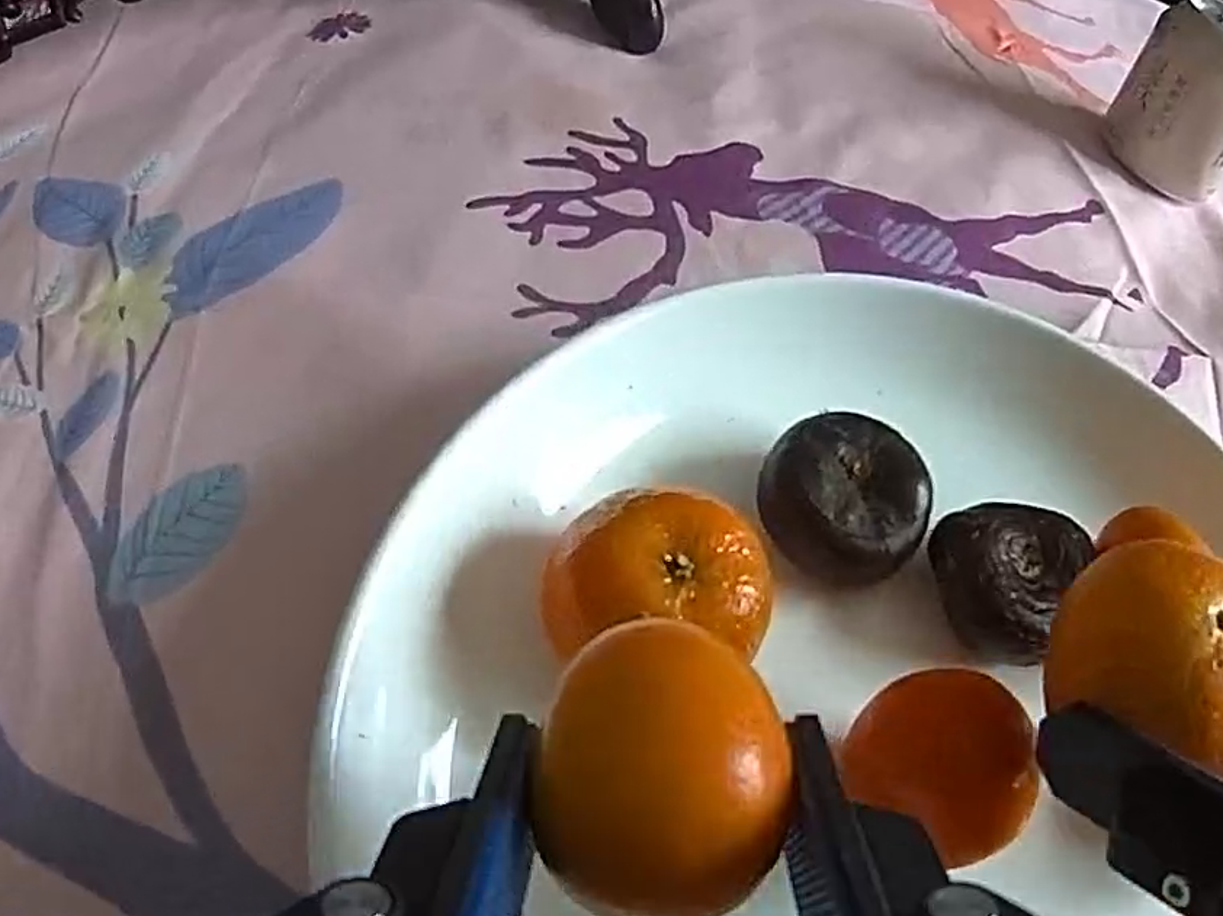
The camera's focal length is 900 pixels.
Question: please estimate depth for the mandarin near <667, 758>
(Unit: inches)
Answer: 3.9 in

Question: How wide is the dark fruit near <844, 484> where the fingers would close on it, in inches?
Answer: 1.6 in

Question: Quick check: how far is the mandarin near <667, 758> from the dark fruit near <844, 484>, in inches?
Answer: 4.3 in

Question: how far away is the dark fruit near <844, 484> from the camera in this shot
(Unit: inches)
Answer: 7.7 in

